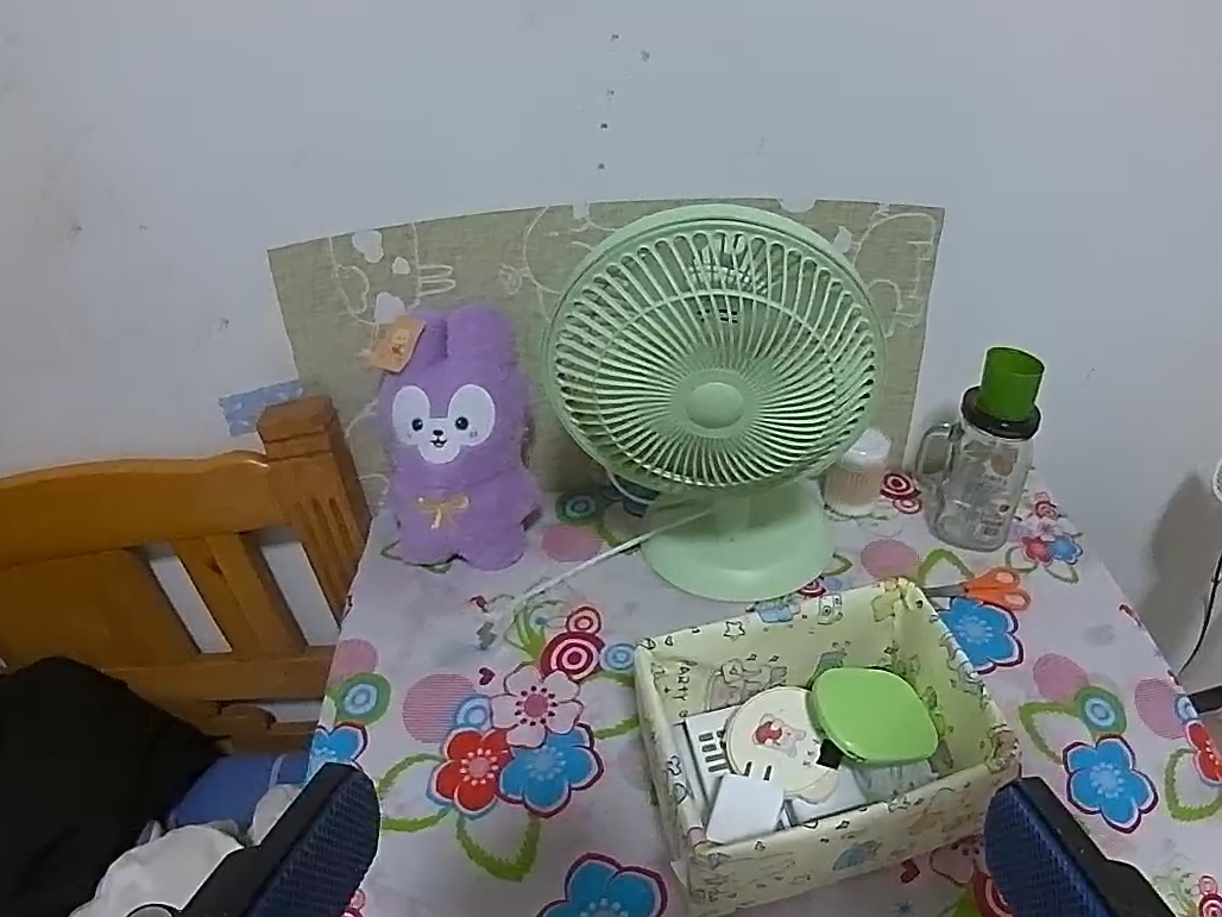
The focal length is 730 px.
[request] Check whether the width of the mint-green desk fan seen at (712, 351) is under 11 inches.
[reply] yes
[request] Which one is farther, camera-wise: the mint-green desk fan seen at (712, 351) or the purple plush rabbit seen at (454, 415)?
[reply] the purple plush rabbit
